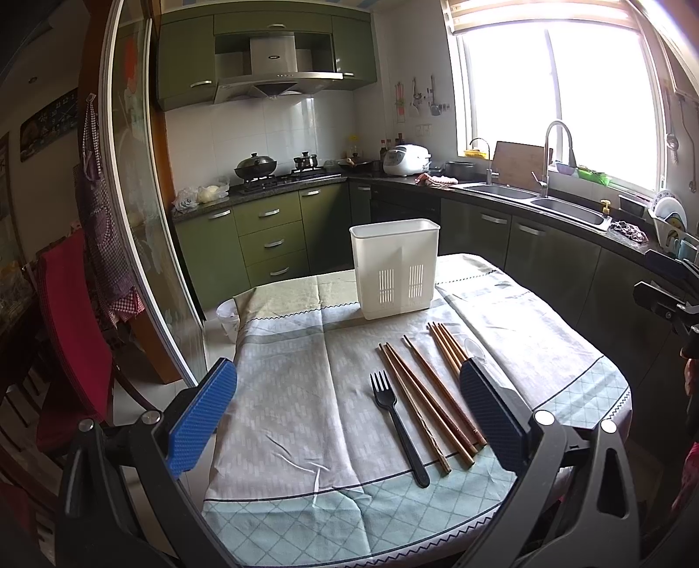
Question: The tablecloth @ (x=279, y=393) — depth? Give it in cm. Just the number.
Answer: 34.8

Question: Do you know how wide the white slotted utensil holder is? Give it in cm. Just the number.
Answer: 14.0

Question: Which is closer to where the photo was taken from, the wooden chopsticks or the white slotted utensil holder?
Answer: wooden chopsticks

